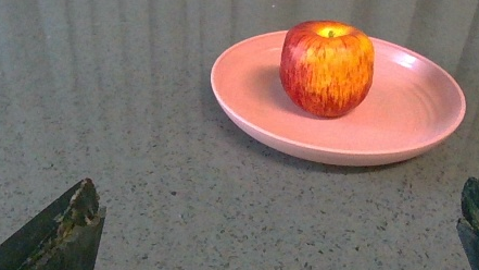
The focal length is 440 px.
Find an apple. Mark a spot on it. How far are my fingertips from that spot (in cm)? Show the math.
Where the fingertips would meet: at (271, 185), depth ≈ 10.2 cm
Apple: at (326, 69), depth ≈ 29.9 cm
Forward = object depth − fingertip depth = 29.9 − 10.2 = 19.7 cm
Right of the fingertips ≈ 5.5 cm
Down from the fingertips ≈ -3.8 cm
Straight-line distance = √(forward² + right² + down²) = √(19.7² + 5.5² + (-3.8)²) = 20.8 cm
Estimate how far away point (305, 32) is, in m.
0.319
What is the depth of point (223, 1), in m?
0.597
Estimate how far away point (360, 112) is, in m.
0.344
